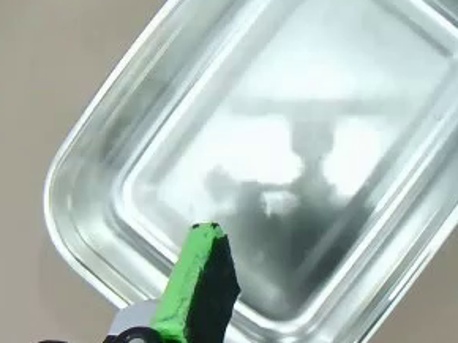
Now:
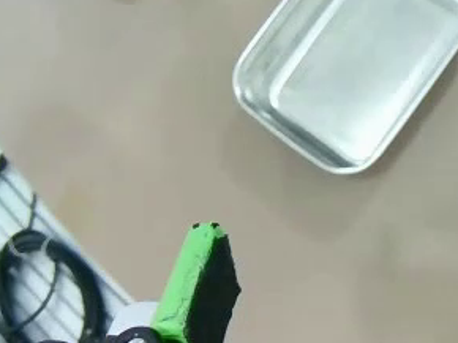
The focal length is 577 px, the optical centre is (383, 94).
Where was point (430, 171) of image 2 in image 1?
[402, 330]
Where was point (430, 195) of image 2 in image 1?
out of view
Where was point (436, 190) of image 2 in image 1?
out of view
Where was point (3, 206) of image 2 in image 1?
out of view
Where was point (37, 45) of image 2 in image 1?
out of view
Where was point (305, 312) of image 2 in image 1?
out of view
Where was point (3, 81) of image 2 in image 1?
out of view
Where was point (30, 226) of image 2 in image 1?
out of view
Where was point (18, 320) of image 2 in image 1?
out of view
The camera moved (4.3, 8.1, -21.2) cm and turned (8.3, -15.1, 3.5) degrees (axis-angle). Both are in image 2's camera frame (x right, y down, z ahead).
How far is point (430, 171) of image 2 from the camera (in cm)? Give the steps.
Match in image 1: (402, 330)
Lens distortion: too large to triangulate
Depth: about 43.2 cm
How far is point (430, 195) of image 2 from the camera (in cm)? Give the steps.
Match in image 1: out of view, so can't triangulate
Depth: about 42.8 cm
